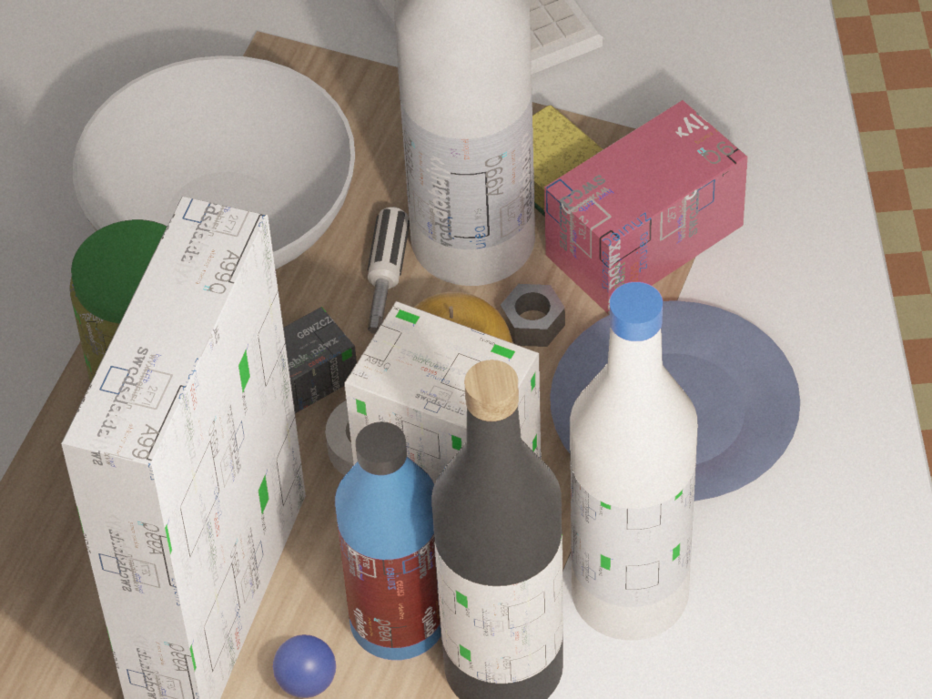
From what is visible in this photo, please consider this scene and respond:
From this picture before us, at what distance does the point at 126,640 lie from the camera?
1.78m

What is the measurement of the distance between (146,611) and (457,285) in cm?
41.2

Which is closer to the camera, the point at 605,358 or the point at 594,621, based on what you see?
the point at 594,621

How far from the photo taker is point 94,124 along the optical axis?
207.2 cm

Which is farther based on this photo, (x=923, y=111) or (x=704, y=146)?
(x=923, y=111)

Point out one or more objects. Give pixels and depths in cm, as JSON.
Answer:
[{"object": "screwdriver", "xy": [386, 259], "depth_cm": 203.8}, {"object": "bowl", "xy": [218, 148], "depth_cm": 212.3}]

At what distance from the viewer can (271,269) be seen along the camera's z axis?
5.738 feet

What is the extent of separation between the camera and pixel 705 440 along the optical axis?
1.96 m

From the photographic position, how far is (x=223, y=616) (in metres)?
1.82

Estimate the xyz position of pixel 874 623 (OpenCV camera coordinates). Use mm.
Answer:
(261, 176, 1875)

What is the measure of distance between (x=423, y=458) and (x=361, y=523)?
70 mm

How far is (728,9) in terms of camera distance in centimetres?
220.6

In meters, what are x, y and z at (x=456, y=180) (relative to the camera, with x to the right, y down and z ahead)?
(-0.006, -0.113, 1.961)

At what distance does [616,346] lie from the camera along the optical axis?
1.67 meters

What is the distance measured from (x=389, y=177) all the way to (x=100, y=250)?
26.9 centimetres

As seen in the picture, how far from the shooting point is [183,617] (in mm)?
1734

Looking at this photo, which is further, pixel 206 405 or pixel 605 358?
pixel 605 358

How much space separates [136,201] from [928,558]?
0.62 meters
